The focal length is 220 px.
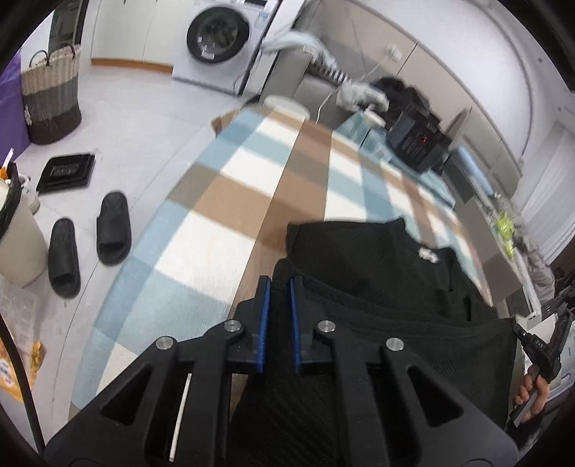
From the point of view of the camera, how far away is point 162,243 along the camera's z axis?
196 mm

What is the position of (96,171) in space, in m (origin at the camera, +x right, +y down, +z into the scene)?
(-0.938, -0.285, 0.805)

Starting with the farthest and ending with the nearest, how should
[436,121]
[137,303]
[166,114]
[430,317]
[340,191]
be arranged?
[166,114], [436,121], [340,191], [430,317], [137,303]

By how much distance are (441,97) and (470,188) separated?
54.97 inches

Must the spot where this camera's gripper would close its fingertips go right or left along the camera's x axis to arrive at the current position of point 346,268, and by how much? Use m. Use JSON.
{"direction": "right", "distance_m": 0.075}

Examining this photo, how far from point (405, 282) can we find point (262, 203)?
22.7cm

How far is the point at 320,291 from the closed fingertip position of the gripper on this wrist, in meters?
0.078

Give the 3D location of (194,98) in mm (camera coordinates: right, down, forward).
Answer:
(-730, -1095, 1543)

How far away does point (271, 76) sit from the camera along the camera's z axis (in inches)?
56.01

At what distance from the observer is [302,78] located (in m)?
1.432

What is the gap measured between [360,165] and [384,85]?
7.213 ft

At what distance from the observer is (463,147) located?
239.6 centimetres

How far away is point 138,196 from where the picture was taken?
847 millimetres

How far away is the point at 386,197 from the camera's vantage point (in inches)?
16.65

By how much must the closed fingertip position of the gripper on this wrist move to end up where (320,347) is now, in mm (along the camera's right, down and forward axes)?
(14, 8, -60)

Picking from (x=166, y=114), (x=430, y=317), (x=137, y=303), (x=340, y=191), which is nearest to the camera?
(x=137, y=303)

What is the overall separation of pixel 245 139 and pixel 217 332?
34.1 cm

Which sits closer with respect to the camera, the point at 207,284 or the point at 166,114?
the point at 207,284

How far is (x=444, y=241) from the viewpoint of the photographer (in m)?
0.427

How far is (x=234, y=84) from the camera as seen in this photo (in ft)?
5.664

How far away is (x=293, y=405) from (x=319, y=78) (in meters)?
2.006

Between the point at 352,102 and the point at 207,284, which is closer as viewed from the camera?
the point at 207,284

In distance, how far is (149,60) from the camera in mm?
1564

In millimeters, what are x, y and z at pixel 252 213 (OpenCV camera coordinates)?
(-35, -17, 264)

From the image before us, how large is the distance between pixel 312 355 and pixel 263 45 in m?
1.806

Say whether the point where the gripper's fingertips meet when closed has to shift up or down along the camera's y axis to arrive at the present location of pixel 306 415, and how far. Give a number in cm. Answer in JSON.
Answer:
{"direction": "down", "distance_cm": 10.9}
